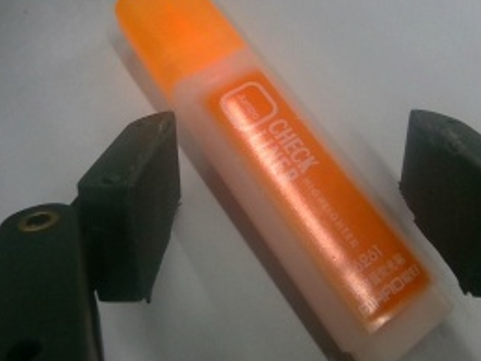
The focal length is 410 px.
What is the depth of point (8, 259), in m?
0.057
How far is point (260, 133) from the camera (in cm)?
9.6
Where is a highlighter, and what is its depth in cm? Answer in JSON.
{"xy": [351, 265], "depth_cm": 8.3}
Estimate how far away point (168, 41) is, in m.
0.109
